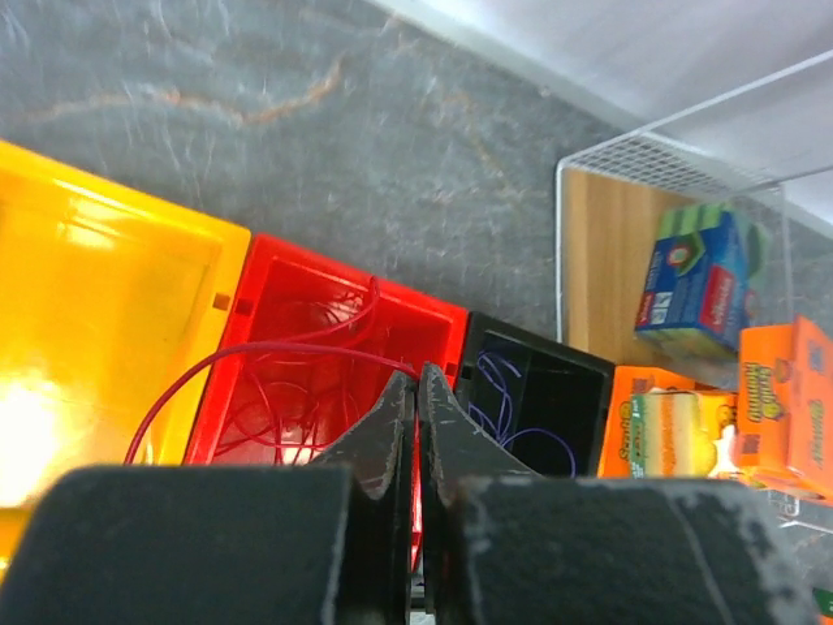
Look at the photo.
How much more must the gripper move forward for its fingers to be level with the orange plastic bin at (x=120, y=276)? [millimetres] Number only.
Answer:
106
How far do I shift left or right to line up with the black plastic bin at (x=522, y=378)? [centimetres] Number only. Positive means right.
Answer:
+7.7
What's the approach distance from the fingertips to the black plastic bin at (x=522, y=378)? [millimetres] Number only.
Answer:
131
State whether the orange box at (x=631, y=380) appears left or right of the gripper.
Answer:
right
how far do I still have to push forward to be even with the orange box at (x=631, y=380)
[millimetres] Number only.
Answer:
139
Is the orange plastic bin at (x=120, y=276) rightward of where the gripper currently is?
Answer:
no
